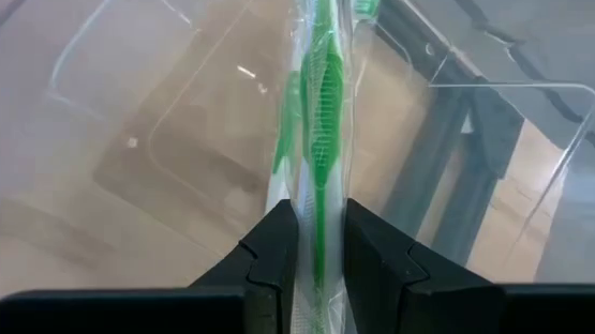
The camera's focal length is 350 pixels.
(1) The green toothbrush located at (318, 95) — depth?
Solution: Looks like 10.2 cm.
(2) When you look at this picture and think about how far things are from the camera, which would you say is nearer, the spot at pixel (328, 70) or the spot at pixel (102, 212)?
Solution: The spot at pixel (328, 70), I think.
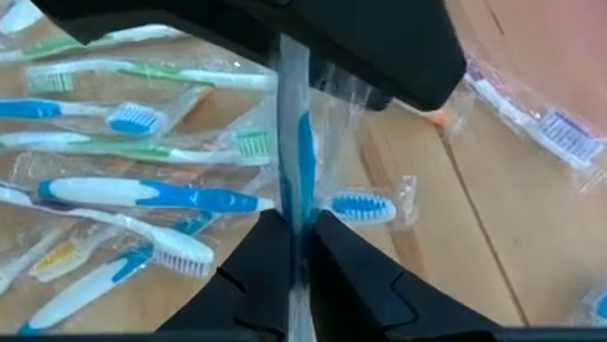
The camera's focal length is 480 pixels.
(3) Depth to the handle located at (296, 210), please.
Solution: I'd say 9.8 cm.
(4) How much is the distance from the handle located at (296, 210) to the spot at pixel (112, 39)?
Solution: It's about 22.8 cm.
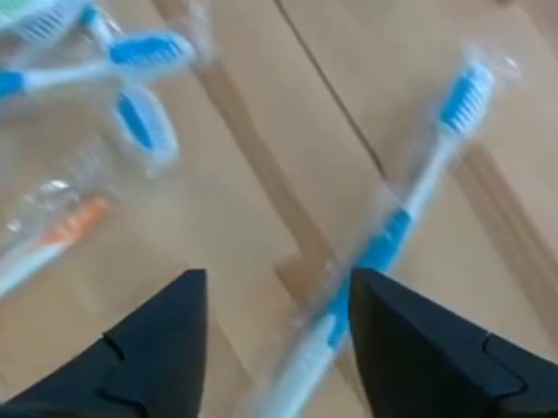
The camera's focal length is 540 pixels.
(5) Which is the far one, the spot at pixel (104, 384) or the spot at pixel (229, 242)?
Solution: The more distant is the spot at pixel (229, 242).
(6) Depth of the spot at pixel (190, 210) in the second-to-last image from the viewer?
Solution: That's 24.2 cm.
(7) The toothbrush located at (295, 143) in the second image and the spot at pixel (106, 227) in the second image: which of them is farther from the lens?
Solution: The spot at pixel (106, 227) in the second image is the more distant one.
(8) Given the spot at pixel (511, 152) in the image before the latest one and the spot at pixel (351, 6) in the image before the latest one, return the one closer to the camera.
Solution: The spot at pixel (351, 6) in the image before the latest one is closer.
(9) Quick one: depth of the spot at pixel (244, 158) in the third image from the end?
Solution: The camera is 21.6 cm from the spot at pixel (244, 158) in the third image from the end.
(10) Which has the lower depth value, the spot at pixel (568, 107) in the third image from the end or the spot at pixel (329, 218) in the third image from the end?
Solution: The nearer one is the spot at pixel (329, 218) in the third image from the end.
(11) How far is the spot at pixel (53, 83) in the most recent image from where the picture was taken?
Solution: Approximately 19.9 cm.
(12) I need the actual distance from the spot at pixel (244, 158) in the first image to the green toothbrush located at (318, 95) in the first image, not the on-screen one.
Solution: About 12.1 cm.
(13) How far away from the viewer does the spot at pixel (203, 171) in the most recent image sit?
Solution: It's about 21.6 cm away.
